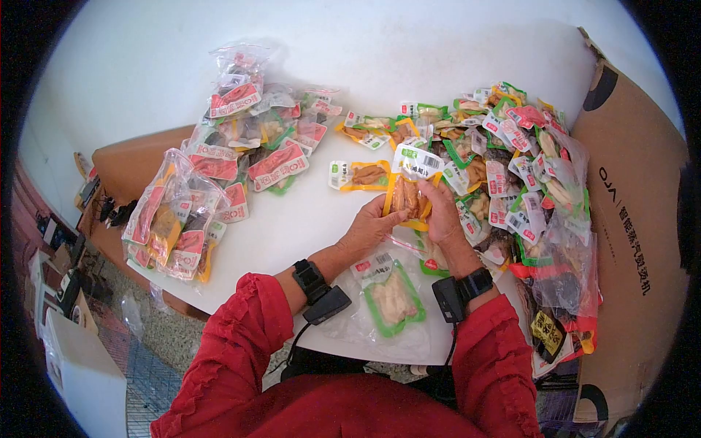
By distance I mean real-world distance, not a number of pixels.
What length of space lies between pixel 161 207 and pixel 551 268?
737 millimetres

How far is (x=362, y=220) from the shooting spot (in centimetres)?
34.8

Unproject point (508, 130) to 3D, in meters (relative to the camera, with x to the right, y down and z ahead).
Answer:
(0.322, -0.184, 0.360)

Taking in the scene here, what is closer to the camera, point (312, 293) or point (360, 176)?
point (312, 293)

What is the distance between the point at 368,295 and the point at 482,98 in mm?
500

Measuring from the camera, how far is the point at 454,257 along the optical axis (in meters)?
0.313

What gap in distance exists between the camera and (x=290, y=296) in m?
0.295

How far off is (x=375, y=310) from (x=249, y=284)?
19.2cm

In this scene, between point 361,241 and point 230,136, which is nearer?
point 361,241

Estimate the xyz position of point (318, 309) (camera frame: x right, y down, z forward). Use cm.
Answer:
(-5.1, 13.2, 30.6)

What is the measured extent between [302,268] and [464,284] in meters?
0.237

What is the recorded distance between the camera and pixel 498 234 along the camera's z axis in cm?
37.6

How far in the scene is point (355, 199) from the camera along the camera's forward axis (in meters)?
0.448

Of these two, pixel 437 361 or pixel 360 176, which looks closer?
pixel 437 361

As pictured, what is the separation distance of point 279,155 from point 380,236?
1.008ft

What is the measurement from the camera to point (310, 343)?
11.87 inches

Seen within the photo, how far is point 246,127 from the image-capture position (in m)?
0.451

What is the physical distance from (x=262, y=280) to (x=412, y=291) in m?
0.229

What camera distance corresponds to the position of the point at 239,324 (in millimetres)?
245

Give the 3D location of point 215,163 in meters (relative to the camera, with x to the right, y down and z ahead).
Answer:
(-0.314, -0.125, 0.429)

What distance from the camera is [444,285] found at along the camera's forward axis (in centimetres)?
29.6
